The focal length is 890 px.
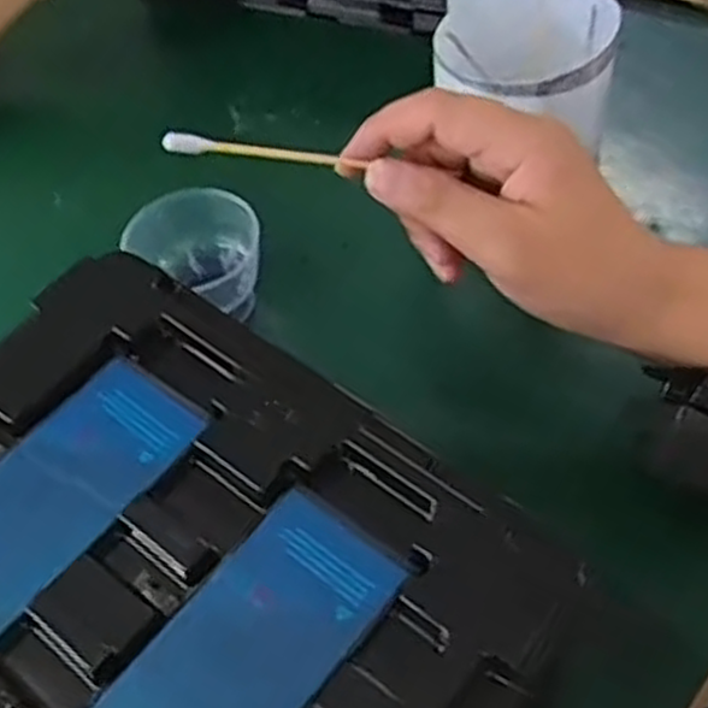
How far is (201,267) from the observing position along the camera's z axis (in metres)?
0.467

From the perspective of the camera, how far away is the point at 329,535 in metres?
0.277

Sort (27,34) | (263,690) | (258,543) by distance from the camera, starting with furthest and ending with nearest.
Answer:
(27,34)
(258,543)
(263,690)

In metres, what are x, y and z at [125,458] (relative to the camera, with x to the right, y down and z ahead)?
(-0.076, 0.035, 0.299)

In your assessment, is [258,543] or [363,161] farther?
[363,161]

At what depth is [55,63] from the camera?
2.028 feet

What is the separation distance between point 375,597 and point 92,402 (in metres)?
0.123

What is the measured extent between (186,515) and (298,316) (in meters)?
0.222

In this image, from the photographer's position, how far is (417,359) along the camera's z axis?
17.52 inches

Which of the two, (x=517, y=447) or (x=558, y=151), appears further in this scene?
(x=517, y=447)

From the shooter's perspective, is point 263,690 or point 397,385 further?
point 397,385

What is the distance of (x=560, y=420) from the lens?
0.389 metres

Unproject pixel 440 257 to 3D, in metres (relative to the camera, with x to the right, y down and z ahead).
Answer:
(0.034, -0.038, 0.349)

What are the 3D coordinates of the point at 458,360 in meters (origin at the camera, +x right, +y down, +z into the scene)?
(0.050, 0.003, 0.425)

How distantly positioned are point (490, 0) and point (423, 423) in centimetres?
21.7

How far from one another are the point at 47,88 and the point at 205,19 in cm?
11.8

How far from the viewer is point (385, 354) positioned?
1.503ft

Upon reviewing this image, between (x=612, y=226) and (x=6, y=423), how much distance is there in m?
0.226

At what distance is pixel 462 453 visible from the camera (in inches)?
16.40

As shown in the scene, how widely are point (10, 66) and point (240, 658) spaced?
0.493m

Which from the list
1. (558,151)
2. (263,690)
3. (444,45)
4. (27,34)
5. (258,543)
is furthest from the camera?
(27,34)

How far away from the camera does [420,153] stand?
342 millimetres

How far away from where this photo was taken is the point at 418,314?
17.54 inches
